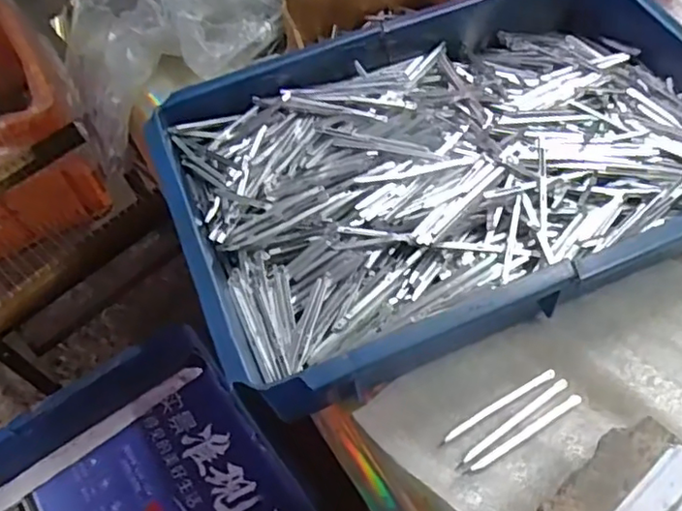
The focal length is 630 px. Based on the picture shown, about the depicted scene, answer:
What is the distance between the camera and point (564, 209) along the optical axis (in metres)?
0.452

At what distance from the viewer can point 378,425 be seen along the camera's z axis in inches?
15.95

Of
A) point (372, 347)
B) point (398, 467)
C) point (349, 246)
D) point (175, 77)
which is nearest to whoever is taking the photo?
point (372, 347)

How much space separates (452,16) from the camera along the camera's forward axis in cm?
54.0

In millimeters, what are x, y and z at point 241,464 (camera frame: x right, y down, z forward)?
(-105, 223, 671)

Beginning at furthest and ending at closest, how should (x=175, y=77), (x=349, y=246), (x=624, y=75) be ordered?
1. (x=175, y=77)
2. (x=624, y=75)
3. (x=349, y=246)

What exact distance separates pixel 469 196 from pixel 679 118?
185 mm

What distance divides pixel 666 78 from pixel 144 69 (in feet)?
1.529

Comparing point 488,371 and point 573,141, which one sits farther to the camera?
point 573,141

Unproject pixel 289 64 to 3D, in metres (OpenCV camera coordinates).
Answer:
(-0.042, -0.156, 0.520)

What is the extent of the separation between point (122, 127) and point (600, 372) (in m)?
0.499

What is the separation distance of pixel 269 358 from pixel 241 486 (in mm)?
310

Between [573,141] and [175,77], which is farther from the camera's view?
[175,77]

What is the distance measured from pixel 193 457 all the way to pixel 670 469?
0.496m

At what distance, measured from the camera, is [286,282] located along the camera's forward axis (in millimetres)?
439

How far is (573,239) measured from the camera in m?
0.437

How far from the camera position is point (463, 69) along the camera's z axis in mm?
529

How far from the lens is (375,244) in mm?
448

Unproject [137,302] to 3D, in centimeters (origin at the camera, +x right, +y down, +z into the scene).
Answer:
(-34.8, 8.1, 109.6)

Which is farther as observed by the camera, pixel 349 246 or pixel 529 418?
pixel 349 246

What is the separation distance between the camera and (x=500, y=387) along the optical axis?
0.417 m

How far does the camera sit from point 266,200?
1.558 ft

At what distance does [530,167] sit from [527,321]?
0.386 feet
